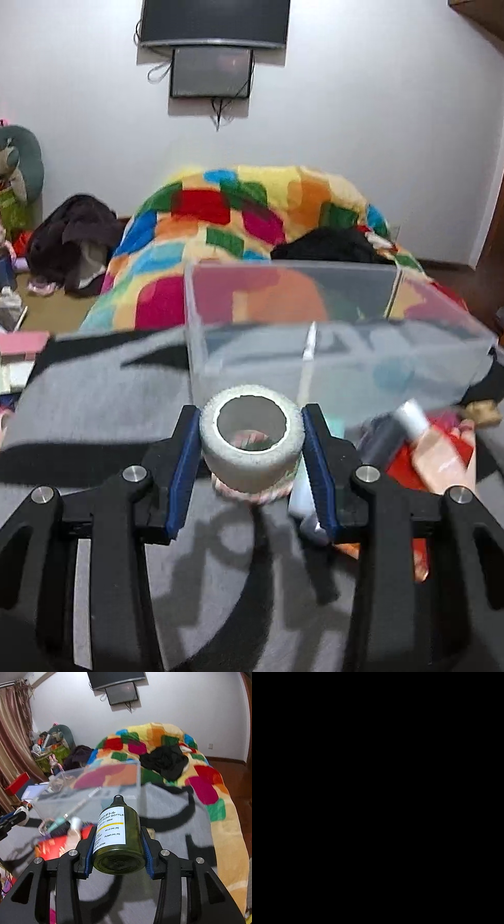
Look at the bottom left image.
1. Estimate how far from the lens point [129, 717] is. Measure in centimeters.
Roughly 141.1cm
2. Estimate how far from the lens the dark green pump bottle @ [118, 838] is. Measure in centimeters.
Roughly 7.8cm
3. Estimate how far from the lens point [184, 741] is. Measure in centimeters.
Roughly 78.1cm
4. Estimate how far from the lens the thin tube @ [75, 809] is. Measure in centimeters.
Roughly 21.8cm
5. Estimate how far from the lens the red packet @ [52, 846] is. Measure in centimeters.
Roughly 17.2cm
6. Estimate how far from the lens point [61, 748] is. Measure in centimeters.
Roughly 153.3cm
